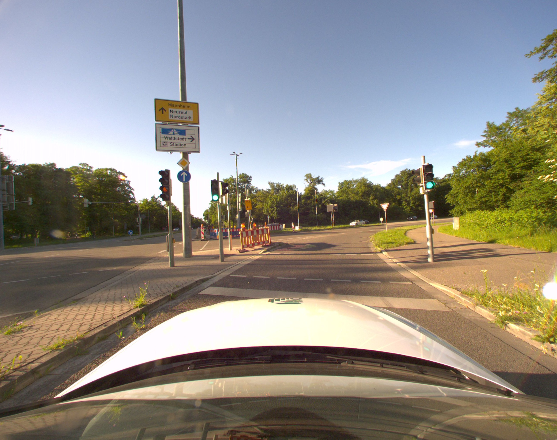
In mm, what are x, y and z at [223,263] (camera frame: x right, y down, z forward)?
(-2146, 1617, 7641)

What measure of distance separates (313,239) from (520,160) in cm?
2086

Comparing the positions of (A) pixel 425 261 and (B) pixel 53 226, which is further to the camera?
(B) pixel 53 226

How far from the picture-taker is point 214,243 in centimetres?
1645

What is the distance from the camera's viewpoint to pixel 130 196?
73487 millimetres

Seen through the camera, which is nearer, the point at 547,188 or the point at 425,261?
the point at 425,261

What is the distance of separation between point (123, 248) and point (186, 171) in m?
11.2

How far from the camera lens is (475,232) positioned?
39.9 feet

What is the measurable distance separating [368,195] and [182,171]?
74761 mm

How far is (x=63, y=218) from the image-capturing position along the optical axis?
1821 inches

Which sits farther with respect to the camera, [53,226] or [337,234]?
[53,226]

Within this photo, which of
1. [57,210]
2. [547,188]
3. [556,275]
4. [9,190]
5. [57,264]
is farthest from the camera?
[57,210]

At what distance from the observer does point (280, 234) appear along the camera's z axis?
24.3 meters

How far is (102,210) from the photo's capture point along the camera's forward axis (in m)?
55.9

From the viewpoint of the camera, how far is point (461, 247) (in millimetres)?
8713

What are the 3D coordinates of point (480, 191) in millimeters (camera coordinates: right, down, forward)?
(20219, -2746, 21298)

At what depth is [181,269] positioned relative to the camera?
6982mm

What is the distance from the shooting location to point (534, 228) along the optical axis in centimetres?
944

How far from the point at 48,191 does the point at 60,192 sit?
608cm

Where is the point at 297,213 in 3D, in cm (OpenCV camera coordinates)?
(443, -143, 6006)

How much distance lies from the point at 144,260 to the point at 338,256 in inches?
341

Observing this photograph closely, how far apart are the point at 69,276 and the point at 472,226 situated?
21.7 metres

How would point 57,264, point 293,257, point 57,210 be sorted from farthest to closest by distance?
point 57,210 > point 57,264 > point 293,257
